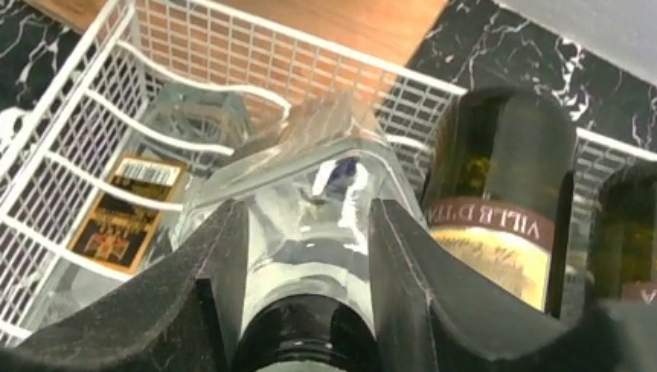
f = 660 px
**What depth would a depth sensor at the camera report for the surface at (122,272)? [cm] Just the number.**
35.1

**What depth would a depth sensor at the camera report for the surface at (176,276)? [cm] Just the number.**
9.7

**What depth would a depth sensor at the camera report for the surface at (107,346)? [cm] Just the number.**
6.9

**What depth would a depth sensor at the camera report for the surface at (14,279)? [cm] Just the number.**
36.4

